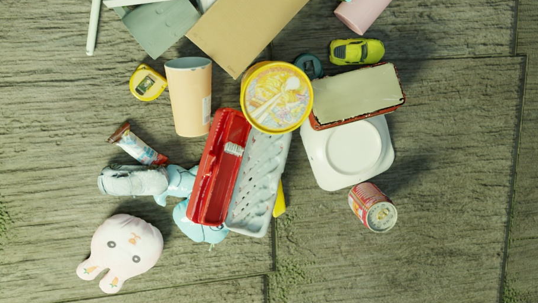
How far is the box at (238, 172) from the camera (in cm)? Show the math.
Opposite edges: (239, 111), (207, 225)
Actual span ≈ 20.6 cm
Span in the image = √((239 - 207)² + (225 - 111)²) = 118 px
Focal length ≈ 550 px
Depth = focal length · actual span / span in the image = 550 · 20.6 / 118 = 96.0 cm
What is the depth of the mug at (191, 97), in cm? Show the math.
Opposite edges: (189, 56), (189, 137)
Actual span ≈ 13.6 cm
Span in the image = 137 - 56 = 81 px
Depth = focal length · actual span / span in the image = 550 · 13.6 / 81 = 92.3 cm
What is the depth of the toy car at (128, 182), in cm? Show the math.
Opposite edges: (97, 179), (168, 179)
Actual span ≈ 12.1 cm
Span in the image = 168 - 97 = 71 px
Depth = focal length · actual span / span in the image = 550 · 12.1 / 71 = 93.7 cm
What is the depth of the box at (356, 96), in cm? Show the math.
Opposite edges: (308, 119), (404, 94)
Actual span ≈ 17.4 cm
Span in the image = √((404 - 308)² + (119 - 94)²) = 99 px
Depth = focal length · actual span / span in the image = 550 · 17.4 / 99 = 96.7 cm
